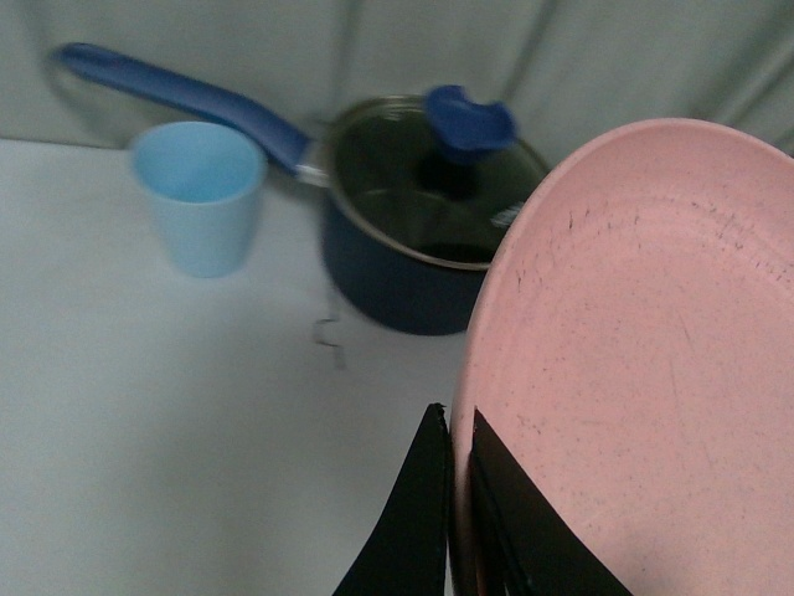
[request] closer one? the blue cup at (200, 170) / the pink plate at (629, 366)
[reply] pink plate
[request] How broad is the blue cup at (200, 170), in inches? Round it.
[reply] 3
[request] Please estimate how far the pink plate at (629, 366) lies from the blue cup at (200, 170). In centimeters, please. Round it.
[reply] 30
